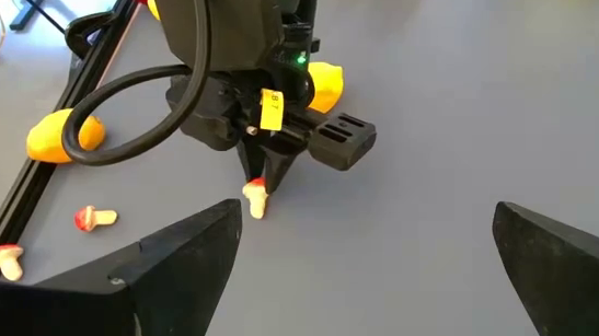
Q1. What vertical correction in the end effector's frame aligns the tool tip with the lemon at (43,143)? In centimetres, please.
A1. Down 5.9 cm.

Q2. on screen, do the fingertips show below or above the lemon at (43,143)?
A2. Below.

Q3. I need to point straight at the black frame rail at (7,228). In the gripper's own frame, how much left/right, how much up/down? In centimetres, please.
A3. Left 35.9 cm and down 14.0 cm.

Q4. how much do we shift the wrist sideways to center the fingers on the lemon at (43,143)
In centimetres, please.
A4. Left 32.8 cm.

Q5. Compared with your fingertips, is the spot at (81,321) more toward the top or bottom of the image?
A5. Bottom.

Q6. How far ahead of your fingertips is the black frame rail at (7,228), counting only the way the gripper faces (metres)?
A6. Roughly 0.227 m.

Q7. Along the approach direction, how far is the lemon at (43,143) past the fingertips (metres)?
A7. Roughly 0.266 m.

